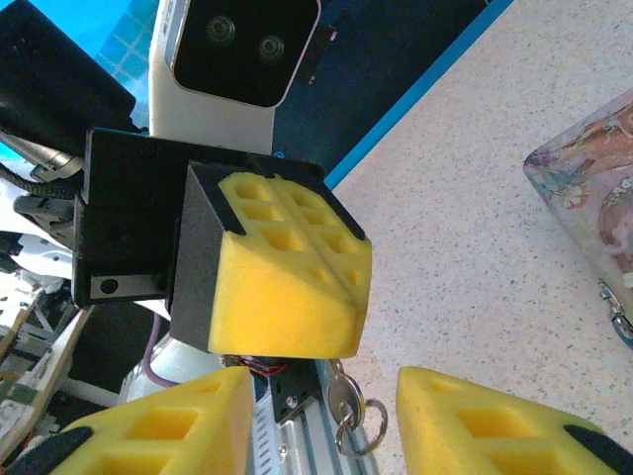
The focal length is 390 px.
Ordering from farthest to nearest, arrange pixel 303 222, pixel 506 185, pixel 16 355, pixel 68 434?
pixel 16 355 > pixel 506 185 > pixel 303 222 > pixel 68 434

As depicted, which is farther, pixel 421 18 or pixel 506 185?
pixel 421 18

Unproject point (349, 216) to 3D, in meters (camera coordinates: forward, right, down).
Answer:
(0.132, 0.011, -0.009)

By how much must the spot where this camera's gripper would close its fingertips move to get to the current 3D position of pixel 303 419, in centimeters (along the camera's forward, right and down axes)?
(33.9, -1.8, 16.4)

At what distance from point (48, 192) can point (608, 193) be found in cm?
31.9

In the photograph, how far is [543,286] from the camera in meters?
0.31

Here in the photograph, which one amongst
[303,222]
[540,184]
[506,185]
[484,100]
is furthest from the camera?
[484,100]

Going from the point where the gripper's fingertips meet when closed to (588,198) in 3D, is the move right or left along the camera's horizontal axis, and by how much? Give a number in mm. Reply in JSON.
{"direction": "right", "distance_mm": 164}

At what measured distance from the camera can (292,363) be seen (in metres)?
0.48

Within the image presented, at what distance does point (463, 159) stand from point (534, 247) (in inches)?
6.70

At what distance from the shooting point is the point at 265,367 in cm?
48.7

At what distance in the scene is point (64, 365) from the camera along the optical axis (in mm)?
1719

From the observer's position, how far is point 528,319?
30.8 centimetres

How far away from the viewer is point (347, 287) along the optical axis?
0.324 ft

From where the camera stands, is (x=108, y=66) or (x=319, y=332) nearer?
(x=319, y=332)

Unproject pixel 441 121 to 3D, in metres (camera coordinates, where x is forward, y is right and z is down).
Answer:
(0.551, 0.177, -0.172)

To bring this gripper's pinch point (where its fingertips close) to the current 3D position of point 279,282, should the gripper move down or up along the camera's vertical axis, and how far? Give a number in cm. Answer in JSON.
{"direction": "up", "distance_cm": 2.5}

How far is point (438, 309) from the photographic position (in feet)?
1.24

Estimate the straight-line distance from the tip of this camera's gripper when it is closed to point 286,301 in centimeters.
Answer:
2.2

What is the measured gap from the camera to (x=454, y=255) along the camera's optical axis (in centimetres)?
40.0

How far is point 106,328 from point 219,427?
2275mm

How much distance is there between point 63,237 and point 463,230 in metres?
0.36

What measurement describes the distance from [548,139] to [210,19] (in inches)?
15.18

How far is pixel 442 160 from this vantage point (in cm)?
50.1

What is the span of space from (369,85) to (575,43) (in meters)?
0.33

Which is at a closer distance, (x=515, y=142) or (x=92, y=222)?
(x=92, y=222)

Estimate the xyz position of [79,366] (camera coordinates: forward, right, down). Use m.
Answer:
(1.856, -1.154, 0.606)
